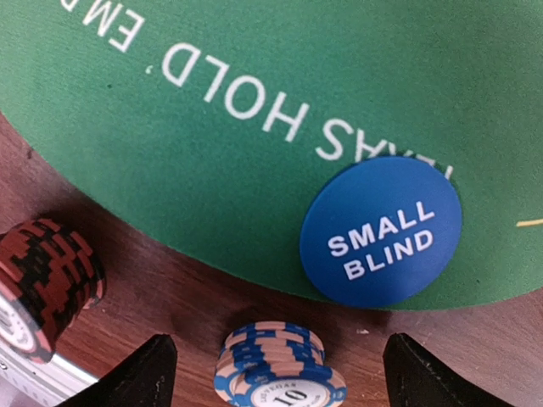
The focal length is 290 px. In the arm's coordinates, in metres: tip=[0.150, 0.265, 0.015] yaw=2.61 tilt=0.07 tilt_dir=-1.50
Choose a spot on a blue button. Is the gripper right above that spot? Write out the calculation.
Blue button: at (382, 229)
Going straight down, the gripper lands at: (280, 355)
Gap right in the picture ≈ 0.028 m
Gap up in the picture ≈ 0.050 m
Picture right, in the arm's axes = (cos(yaw), sin(yaw)) = (cos(2.61), sin(2.61)) = (-0.862, 0.507)
Picture up, in the arm's axes = (-sin(yaw), cos(yaw)) = (-0.507, -0.862)
Move = gap right × picture right + gap up × picture up = 0.028 × (-0.862, 0.507) + 0.050 × (-0.507, -0.862) = (-0.049, -0.029) m
Goal = tip + move = (0.150, 0.265) + (-0.049, -0.029) = (0.101, 0.236) m
Distance to move = √((-0.049)² + (-0.029)²) = 0.057 m
Lined up (within 0.02 m)? 0.057 ≥ 0.02, so no
